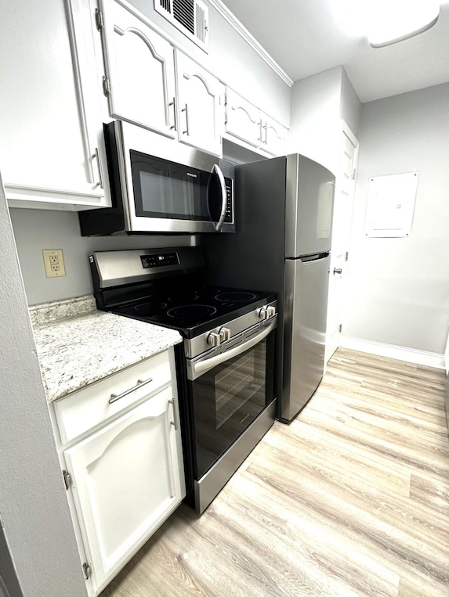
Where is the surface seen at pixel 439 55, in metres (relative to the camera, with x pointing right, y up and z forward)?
(1.53, 1.73, 1.86)

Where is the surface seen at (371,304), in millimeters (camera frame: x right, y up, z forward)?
(1553, -66, 2777)

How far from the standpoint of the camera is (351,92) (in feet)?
7.39

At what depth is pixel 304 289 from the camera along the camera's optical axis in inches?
66.6

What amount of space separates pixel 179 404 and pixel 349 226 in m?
2.44

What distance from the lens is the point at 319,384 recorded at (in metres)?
2.27

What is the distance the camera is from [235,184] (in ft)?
5.36

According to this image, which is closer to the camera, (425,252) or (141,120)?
(141,120)

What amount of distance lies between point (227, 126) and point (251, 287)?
99 centimetres

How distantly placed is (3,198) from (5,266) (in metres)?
0.14

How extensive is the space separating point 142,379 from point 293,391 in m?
1.18

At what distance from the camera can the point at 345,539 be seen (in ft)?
3.69

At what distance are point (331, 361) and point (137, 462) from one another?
2.22 meters

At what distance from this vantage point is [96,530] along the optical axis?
2.84ft

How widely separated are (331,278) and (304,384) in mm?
989

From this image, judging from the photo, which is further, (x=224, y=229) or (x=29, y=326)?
(x=224, y=229)

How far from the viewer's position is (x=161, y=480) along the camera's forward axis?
42.7 inches

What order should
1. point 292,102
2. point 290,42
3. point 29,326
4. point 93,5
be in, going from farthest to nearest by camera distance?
1. point 292,102
2. point 290,42
3. point 93,5
4. point 29,326

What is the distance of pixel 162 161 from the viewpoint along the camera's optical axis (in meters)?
1.20

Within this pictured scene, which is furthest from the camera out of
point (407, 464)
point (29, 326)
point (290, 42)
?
point (290, 42)

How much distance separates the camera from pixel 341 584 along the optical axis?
3.20 feet

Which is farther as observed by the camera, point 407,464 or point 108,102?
point 407,464

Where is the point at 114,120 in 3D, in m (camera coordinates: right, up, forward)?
(-0.44, 0.71, 1.10)
